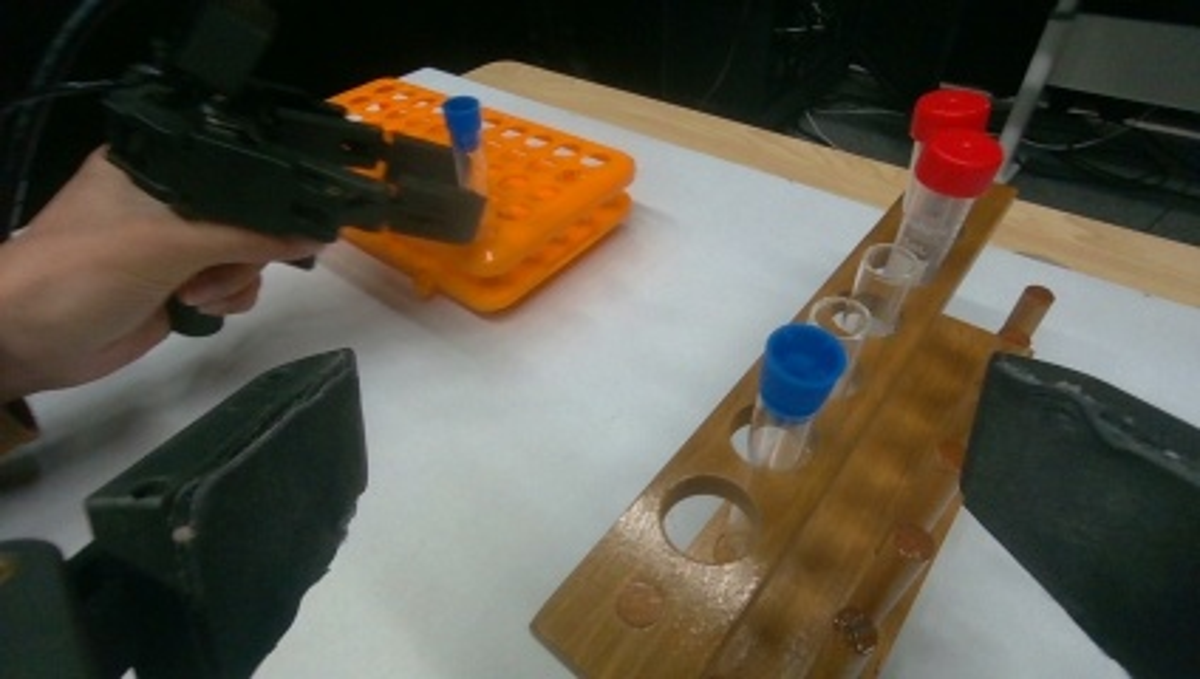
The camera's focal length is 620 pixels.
Q: Were the two exactly the same model, which would appear tinier in this gripper's view, the blue cap at (805, 355) or the blue-capped test tube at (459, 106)?
A: the blue-capped test tube
Q: After turning the image a quarter turn clockwise, would the blue cap at (805, 355) sit above or below the blue-capped test tube?
A: below
Q: In a coordinate system for this image where y increases upward, would the blue cap at (805, 355) get a lower y value than the blue-capped test tube?
A: yes
Q: If a horizontal line swept down the image from its top edge, which would it touch first, the blue cap at (805, 355) or the blue-capped test tube?
A: the blue-capped test tube
Q: Moving sideways at a steady speed, the blue cap at (805, 355) would exit the picture quickest by heading which way, left or right?
A: right
